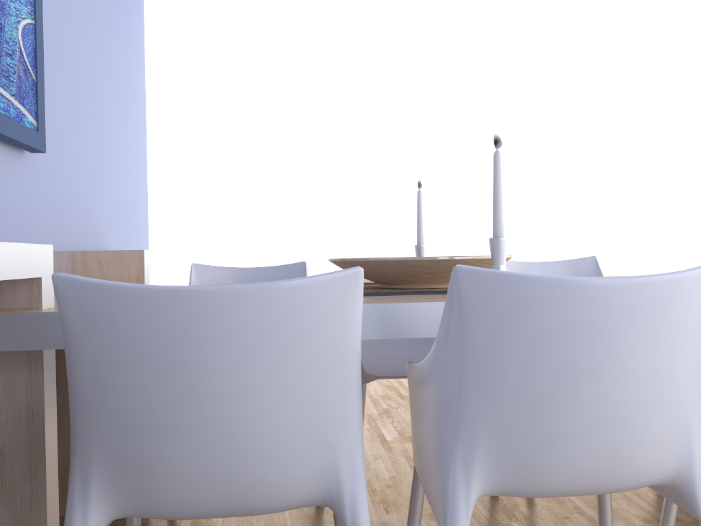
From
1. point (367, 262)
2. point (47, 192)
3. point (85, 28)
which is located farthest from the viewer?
point (85, 28)

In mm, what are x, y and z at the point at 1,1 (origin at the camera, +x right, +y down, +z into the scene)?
(-1059, -793, 1840)

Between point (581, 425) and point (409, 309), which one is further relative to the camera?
point (409, 309)

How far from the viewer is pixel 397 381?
3.89 meters

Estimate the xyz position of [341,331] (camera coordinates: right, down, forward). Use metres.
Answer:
(-0.01, 0.10, 0.89)

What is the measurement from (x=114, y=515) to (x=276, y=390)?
32 cm

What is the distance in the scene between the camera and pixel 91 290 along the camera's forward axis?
824 mm

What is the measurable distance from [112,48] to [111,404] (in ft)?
9.66

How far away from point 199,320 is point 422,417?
0.49 meters

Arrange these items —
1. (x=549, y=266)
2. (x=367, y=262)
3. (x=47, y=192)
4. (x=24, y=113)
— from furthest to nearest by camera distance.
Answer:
(x=549, y=266) → (x=47, y=192) → (x=24, y=113) → (x=367, y=262)

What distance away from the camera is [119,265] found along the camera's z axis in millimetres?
1940

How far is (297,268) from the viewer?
2364 millimetres

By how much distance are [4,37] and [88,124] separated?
3.34 ft

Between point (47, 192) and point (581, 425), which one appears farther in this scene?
point (47, 192)

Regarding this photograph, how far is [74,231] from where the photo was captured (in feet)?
8.68

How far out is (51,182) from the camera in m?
2.39

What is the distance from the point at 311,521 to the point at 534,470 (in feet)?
3.62

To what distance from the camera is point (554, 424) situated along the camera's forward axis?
2.99 feet

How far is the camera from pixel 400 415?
3.07m

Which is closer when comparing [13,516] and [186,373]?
[186,373]

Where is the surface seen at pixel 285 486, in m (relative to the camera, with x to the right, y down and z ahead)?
(-0.10, 0.33, 0.90)

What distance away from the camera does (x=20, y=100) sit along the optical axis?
1.96 m

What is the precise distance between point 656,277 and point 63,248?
230cm
